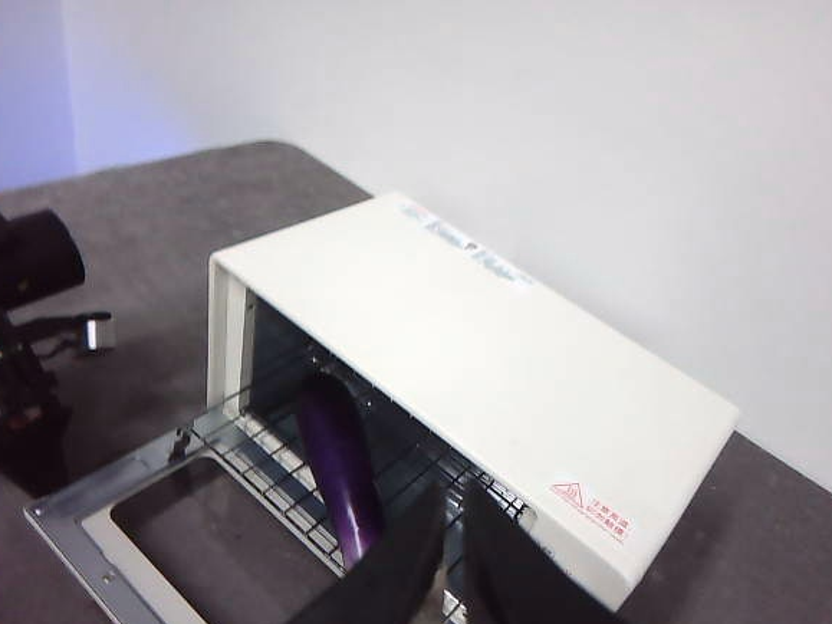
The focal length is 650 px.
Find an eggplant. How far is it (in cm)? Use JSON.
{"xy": [341, 466], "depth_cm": 47.0}
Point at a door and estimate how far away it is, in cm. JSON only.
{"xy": [88, 539], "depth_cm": 48.9}
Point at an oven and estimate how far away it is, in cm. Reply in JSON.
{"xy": [483, 352], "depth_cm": 46.3}
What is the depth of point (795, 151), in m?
0.64
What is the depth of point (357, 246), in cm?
52.3
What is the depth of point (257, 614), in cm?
48.6
